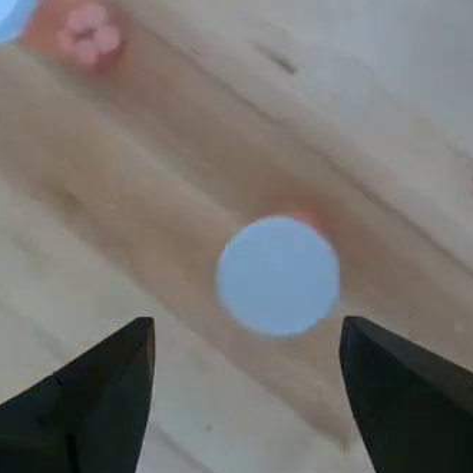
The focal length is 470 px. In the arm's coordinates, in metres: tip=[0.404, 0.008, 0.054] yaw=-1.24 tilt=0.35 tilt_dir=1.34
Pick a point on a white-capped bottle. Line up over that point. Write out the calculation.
White-capped bottle: at (277, 277)
Spot straight below the gripper: (253, 334)
Gap right in the image ≈ 0.005 m
Gap up in the image ≈ 0.014 m
Image right, in the arm's axes = (cos(yaw), sin(yaw)) = (cos(-1.24), sin(-1.24)) = (0.325, -0.946)
Image up, in the arm's axes = (-sin(yaw), cos(yaw)) = (0.946, 0.325)
Move = gap right × image right + gap up × image up = 0.005 × (0.325, -0.946) + 0.014 × (0.946, 0.325) = (0.015, 0.000) m
New position = tip + move = (0.404, 0.008) + (0.015, 0.000) = (0.419, 0.008) m
Length of the move = √(0.015² + 0.000²) = 0.015 m
Lined up to begin with (within 0.02 m)? 0.015 < 0.02, so yes
